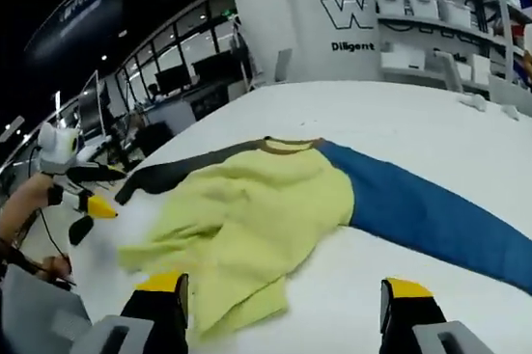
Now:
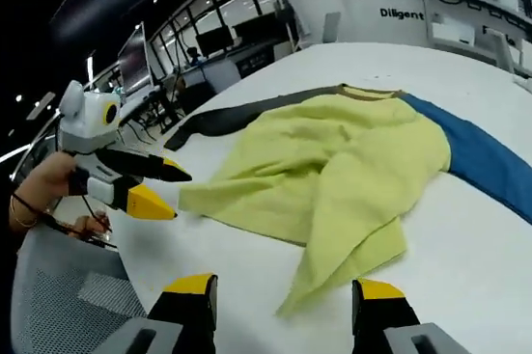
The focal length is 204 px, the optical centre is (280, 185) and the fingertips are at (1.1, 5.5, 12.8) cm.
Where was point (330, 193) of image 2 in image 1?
[218, 257]
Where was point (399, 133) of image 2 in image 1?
[299, 191]
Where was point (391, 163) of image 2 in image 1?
[283, 224]
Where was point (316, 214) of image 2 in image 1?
[203, 277]
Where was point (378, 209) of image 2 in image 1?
[261, 271]
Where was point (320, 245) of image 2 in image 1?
[202, 303]
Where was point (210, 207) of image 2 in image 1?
[140, 264]
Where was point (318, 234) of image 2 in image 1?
[202, 294]
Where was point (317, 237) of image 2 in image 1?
[201, 297]
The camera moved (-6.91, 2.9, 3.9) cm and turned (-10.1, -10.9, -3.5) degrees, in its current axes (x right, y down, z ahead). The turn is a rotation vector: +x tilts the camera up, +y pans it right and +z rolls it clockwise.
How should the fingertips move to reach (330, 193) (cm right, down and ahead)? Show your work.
In image 1: (218, 257)
Lens distortion: too large to triangulate
Depth by eye ≈ 15.6 cm
Right of the camera = (x − centre x) × depth / focal length = (330 − 280) × 15.6 / 204 = 3.8 cm
Down from the camera = (y − centre y) × depth / focal length = (193 − 185) × 15.6 / 204 = 0.6 cm
From the fingertips = (right, down, depth) − fingertips = (3.8, 0.6, 15.6) − (1.1, 5.5, 12.8) = (2.7, -4.9, 2.8) cm
Between the fingers? no
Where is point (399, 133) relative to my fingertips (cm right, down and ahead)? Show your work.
In image 1: (299, 191)
Lens distortion: too large to triangulate
Depth by eye ≈ 19.0 cm
Right of the camera ≈ 12.9 cm
Down from the camera ≈ -5.7 cm
From the fingertips = (right, down, depth) − fingertips = (12.9, -5.7, 19.0) − (1.1, 5.5, 12.8) = (11.8, -11.2, 6.2) cm
Between the fingers? no
